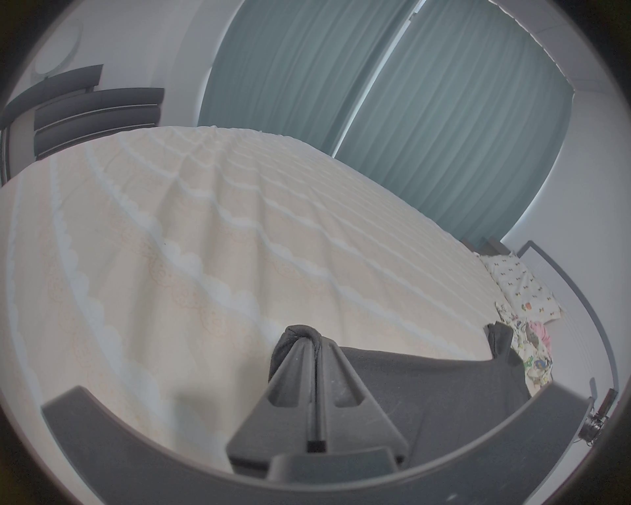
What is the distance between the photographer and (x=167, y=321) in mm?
78

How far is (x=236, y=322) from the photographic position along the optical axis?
0.327ft

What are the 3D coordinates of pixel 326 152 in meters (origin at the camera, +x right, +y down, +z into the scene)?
(0.097, -0.831, 1.285)

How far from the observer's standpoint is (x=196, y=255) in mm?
118

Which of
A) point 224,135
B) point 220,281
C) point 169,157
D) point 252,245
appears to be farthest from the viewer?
point 224,135

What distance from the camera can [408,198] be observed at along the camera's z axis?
130.3 cm

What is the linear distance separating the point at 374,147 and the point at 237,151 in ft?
3.938

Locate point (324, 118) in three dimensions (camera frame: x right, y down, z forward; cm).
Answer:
(8.0, -106.3, 114.1)

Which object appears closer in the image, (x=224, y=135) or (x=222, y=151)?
(x=222, y=151)

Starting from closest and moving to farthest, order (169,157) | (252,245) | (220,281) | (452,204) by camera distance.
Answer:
(220,281) → (252,245) → (169,157) → (452,204)

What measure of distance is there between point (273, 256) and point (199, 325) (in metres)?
0.087

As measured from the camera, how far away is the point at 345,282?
17.8 centimetres

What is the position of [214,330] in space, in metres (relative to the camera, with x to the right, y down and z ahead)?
(-0.061, 0.048, 0.090)

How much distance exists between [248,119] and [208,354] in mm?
1826

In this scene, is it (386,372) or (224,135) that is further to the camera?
(224,135)

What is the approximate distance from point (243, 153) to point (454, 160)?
1.538 meters

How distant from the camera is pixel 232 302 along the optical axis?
0.108 metres

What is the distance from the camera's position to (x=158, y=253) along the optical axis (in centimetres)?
10.3

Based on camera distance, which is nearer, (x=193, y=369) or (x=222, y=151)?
(x=193, y=369)

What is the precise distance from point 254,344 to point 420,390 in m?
0.151

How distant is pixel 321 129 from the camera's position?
1194 millimetres

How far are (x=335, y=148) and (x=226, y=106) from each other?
1.156m

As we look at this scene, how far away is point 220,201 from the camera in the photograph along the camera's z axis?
181mm
